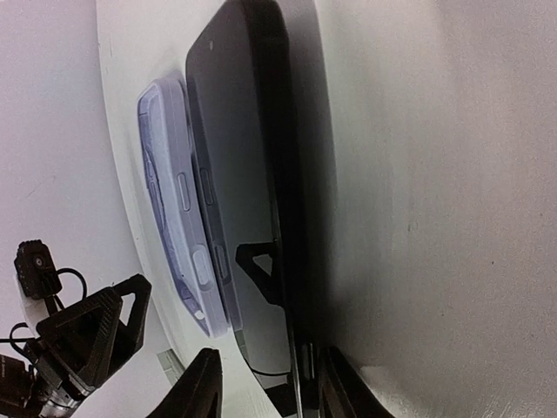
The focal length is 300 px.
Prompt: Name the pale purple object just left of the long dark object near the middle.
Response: a phone case

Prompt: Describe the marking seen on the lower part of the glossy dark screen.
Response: It shows a dark reflection of an angular gripper part with an opening in it.

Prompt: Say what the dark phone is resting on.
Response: a white tabletop

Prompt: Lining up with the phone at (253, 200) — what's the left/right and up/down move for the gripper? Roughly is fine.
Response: Left: 0 centimetres; up: 5 centimetres

